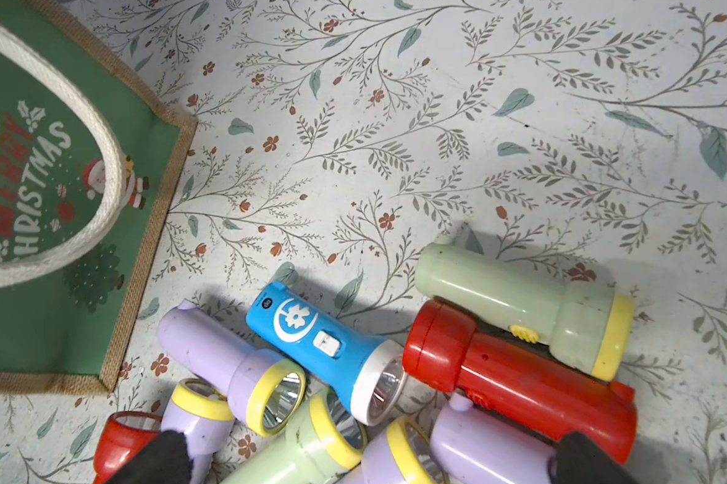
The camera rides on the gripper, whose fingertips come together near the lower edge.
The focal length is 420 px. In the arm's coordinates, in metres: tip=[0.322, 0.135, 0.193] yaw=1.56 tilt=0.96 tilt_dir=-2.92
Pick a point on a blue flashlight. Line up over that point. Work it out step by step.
Blue flashlight: at (354, 360)
Where the gripper would land: (461, 446)
Error right in the picture ≈ -0.057 m
Error up in the picture ≈ 0.041 m
Picture right, in the arm's axes = (cos(yaw), sin(yaw)) = (cos(1.56), sin(1.56)) = (0.011, 1.000)
Picture up, in the arm's axes = (-sin(yaw), cos(yaw)) = (-1.000, 0.011)
Move = error right · picture right + error up · picture up = -0.057 · (0.011, 1.000) + 0.041 · (-1.000, 0.011) = (-0.042, -0.057) m
New position = tip + move = (0.322, 0.135) + (-0.042, -0.057) = (0.280, 0.078) m
Distance to move = √((-0.042)² + (-0.057)²) = 0.071 m
Already lined up (within 0.02 m)? 0.071 ≥ 0.02, so no
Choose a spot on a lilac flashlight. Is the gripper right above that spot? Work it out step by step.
Lilac flashlight: at (486, 452)
Where the gripper would land: (461, 446)
Error right in the picture ≈ 0.013 m
Error up in the picture ≈ -0.002 m
Picture right, in the arm's axes = (cos(yaw), sin(yaw)) = (cos(1.56), sin(1.56)) = (0.011, 1.000)
Picture up, in the arm's axes = (-sin(yaw), cos(yaw)) = (-1.000, 0.011)
Move = error right · picture right + error up · picture up = 0.013 · (0.011, 1.000) + (-0.002) · (-1.000, 0.011) = (0.002, 0.013) m
New position = tip + move = (0.322, 0.135) + (0.002, 0.013) = (0.324, 0.148) m
Distance to move = √(0.002² + 0.013²) = 0.013 m
Lined up (within 0.02 m)? 0.013 < 0.02, so yes
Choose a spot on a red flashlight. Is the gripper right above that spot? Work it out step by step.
Red flashlight: at (511, 381)
Where the gripper would land: (461, 446)
Error right in the picture ≈ 0.029 m
Error up in the picture ≈ 0.029 m
Picture right, in the arm's axes = (cos(yaw), sin(yaw)) = (cos(1.56), sin(1.56)) = (0.011, 1.000)
Picture up, in the arm's axes = (-sin(yaw), cos(yaw)) = (-1.000, 0.011)
Move = error right · picture right + error up · picture up = 0.029 · (0.011, 1.000) + 0.029 · (-1.000, 0.011) = (-0.029, 0.029) m
New position = tip + move = (0.322, 0.135) + (-0.029, 0.029) = (0.293, 0.164) m
Distance to move = √((-0.029)² + 0.029²) = 0.041 m
Lined up (within 0.02 m)? 0.041 ≥ 0.02, so no
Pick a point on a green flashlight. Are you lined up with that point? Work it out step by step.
Green flashlight: at (317, 450)
Where the gripper would land: (461, 446)
Error right in the picture ≈ -0.079 m
Error up in the picture ≈ -0.003 m
Picture right, in the arm's axes = (cos(yaw), sin(yaw)) = (cos(1.56), sin(1.56)) = (0.011, 1.000)
Picture up, in the arm's axes = (-sin(yaw), cos(yaw)) = (-1.000, 0.011)
Move = error right · picture right + error up · picture up = -0.079 · (0.011, 1.000) + (-0.003) · (-1.000, 0.011) = (0.002, -0.079) m
New position = tip + move = (0.322, 0.135) + (0.002, -0.079) = (0.324, 0.056) m
Distance to move = √(0.002² + (-0.079)²) = 0.079 m
Lined up (within 0.02 m)? 0.079 ≥ 0.02, so no
